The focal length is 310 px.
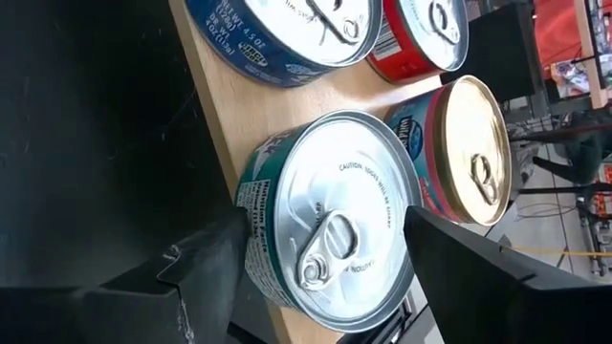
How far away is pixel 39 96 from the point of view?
0.20 meters

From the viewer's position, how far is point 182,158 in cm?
25.9

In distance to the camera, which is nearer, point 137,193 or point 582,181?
point 137,193

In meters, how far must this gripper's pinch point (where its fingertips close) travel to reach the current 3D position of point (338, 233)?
0.009

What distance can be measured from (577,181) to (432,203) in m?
3.51

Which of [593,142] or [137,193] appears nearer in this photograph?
[137,193]

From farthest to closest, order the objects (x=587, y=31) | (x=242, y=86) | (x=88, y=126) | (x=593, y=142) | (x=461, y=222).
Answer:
(x=593, y=142) → (x=587, y=31) → (x=88, y=126) → (x=461, y=222) → (x=242, y=86)

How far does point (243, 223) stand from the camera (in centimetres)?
9.6

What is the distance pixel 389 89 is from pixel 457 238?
0.472 ft

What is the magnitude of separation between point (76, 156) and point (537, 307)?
257mm

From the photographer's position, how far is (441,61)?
7.15 inches

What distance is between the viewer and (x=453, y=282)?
0.257 ft

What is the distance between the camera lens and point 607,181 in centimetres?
257.7

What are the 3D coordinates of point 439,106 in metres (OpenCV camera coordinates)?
(0.073, -0.034, 0.167)

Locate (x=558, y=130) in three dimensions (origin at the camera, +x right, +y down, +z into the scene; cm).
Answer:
(199.1, -30.7, 241.3)

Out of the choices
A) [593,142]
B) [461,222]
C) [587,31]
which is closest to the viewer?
[461,222]

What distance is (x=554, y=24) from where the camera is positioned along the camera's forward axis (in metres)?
2.79

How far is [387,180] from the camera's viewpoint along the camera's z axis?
137 millimetres

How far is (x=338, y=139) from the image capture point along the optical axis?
122 mm

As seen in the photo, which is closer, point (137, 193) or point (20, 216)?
point (20, 216)

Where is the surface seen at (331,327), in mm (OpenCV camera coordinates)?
(9, 55, 108)

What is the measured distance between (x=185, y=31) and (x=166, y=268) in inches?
3.87

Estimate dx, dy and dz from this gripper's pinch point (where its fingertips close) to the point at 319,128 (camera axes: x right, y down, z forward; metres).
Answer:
(-0.005, -0.034, 0.006)

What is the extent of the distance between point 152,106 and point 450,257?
244 millimetres

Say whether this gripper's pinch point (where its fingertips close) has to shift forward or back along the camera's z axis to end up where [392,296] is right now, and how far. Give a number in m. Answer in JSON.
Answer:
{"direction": "forward", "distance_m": 0.021}

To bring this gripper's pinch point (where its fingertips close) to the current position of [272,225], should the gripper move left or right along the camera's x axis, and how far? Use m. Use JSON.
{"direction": "left", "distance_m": 0.021}

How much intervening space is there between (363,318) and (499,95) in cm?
234.8
